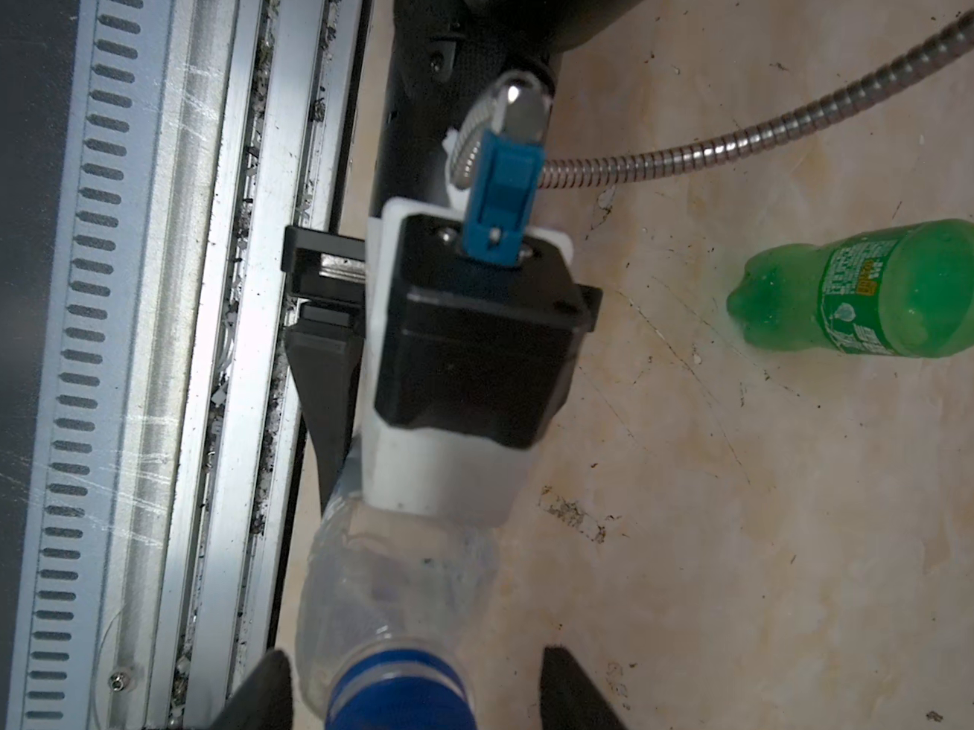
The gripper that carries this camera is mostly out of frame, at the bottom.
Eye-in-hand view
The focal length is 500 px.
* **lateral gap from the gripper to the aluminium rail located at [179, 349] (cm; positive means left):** 13
